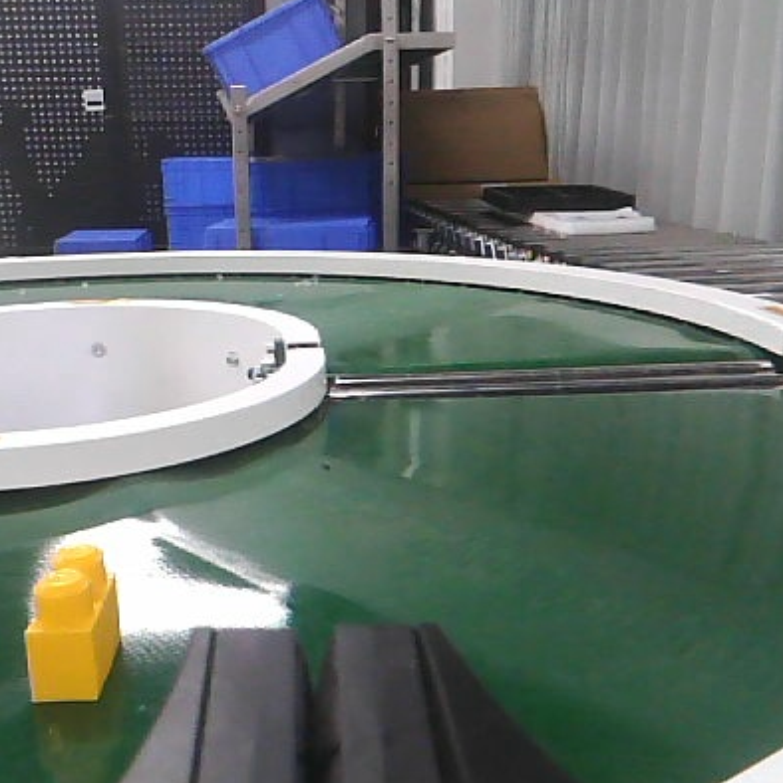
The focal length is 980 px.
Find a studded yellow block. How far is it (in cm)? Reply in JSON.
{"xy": [72, 632], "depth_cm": 44.6}
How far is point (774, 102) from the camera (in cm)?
238.7
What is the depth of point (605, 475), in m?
0.72
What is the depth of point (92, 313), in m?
1.29
